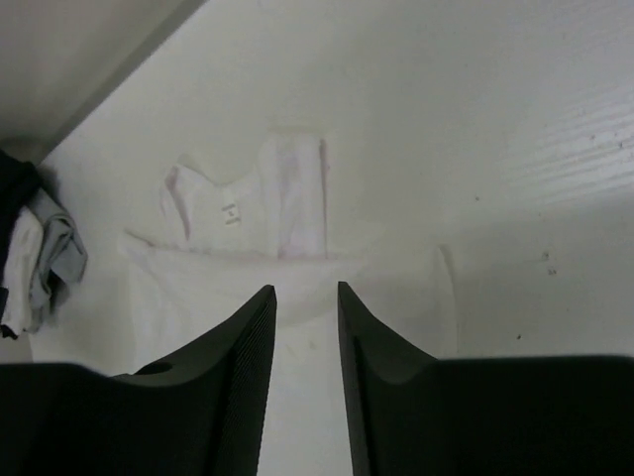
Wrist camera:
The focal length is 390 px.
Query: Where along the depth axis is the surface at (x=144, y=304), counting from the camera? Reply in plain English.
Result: In this image, the depth of the surface at (x=144, y=304) is roughly 400 mm.
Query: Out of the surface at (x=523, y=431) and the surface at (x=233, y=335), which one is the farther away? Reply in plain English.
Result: Between the surface at (x=233, y=335) and the surface at (x=523, y=431), the one that lies farther from the camera is the surface at (x=233, y=335).
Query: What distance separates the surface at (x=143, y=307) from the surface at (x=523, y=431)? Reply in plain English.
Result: Measured in 3D, the distance from the surface at (x=143, y=307) to the surface at (x=523, y=431) is 425 mm.
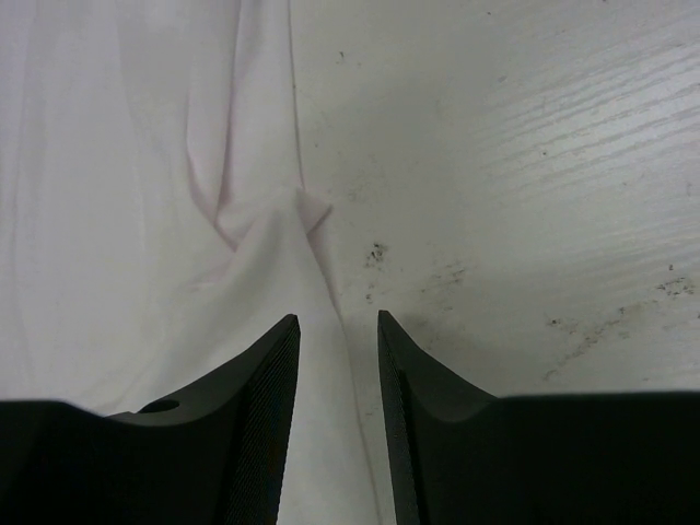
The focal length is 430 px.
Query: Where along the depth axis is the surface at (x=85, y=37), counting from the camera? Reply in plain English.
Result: In this image, the depth of the surface at (x=85, y=37) is roughly 246 mm.
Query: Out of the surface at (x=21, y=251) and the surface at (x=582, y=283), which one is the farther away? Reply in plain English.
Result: Between the surface at (x=582, y=283) and the surface at (x=21, y=251), the one that lies farther from the camera is the surface at (x=21, y=251).
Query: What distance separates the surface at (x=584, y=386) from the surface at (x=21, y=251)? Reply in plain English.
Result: Measured in 3D, the distance from the surface at (x=584, y=386) to the surface at (x=21, y=251) is 354 mm.
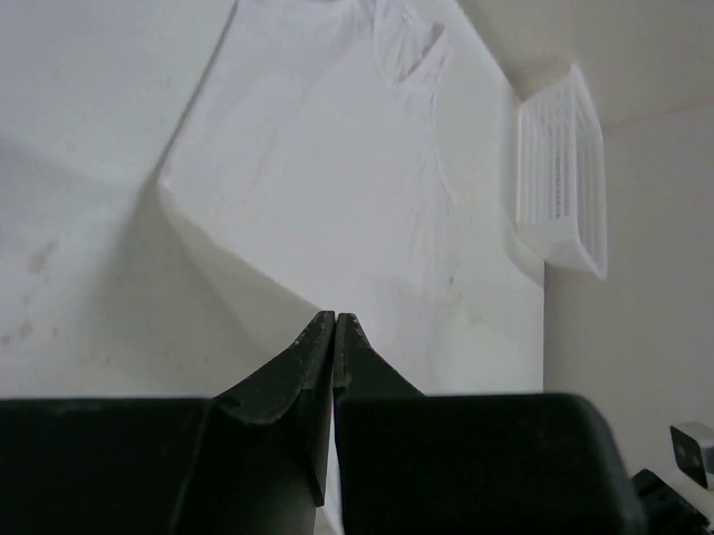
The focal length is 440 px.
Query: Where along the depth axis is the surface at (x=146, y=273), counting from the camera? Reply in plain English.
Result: In this image, the depth of the surface at (x=146, y=273) is roughly 268 mm.
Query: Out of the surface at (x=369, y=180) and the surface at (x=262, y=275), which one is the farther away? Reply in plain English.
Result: Between the surface at (x=262, y=275) and the surface at (x=369, y=180), the one that lies farther from the camera is the surface at (x=369, y=180).
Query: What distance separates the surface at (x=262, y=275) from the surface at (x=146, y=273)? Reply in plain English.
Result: Measured in 3D, the distance from the surface at (x=262, y=275) to the surface at (x=146, y=273) is 89 mm.
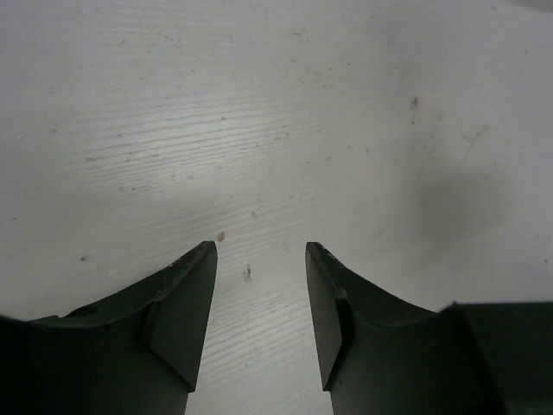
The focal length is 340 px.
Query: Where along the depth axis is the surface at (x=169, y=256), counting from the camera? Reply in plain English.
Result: In this image, the depth of the surface at (x=169, y=256) is roughly 181 mm.
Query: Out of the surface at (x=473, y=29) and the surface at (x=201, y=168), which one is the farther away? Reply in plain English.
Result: Between the surface at (x=201, y=168) and the surface at (x=473, y=29), the one that lies farther from the camera is the surface at (x=473, y=29).
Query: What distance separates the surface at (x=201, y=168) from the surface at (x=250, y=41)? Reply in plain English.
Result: Measured in 3D, the distance from the surface at (x=201, y=168) to the surface at (x=250, y=41) is 88 mm.
